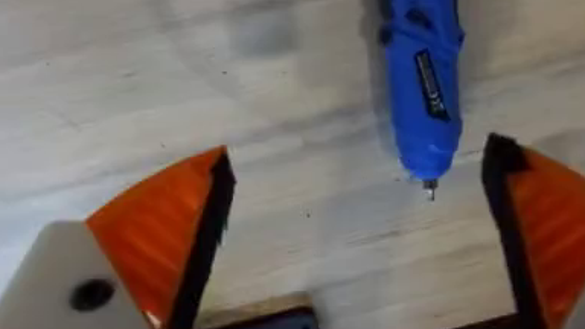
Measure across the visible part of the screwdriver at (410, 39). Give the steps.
Real size ≈ 5.2 cm
Edges: (381, 42), (463, 34)
Size in the image = sqrt((463 - 381)^2 + (42 - 34)^2) = 82 px
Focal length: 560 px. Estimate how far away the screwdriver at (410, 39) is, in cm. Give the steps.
Depth = focal length * real size / size in the image = 560 * 5.2 / 82 = 35.5 cm
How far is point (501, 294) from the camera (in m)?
0.470
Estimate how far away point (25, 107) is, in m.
0.358
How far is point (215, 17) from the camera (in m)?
0.359
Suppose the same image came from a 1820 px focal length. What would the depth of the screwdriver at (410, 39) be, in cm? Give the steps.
Depth = focal length * real size / size in the image = 1820 * 5.2 / 82 = 115.4 cm
